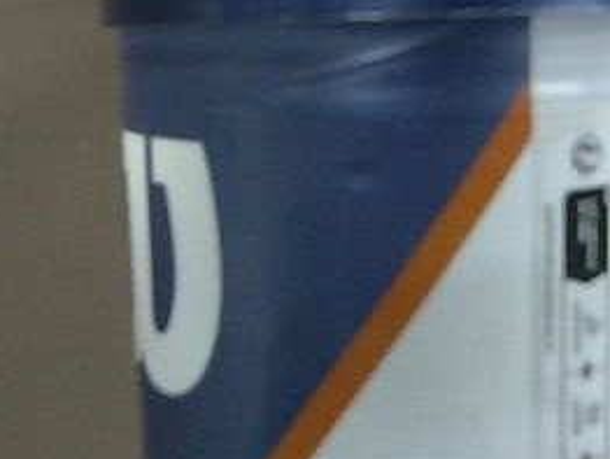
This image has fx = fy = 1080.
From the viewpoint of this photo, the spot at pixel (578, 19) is 4.3 inches away.
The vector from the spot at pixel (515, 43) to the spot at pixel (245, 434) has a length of 1.9 inches.
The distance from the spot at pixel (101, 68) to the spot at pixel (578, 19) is 3.4 inches.
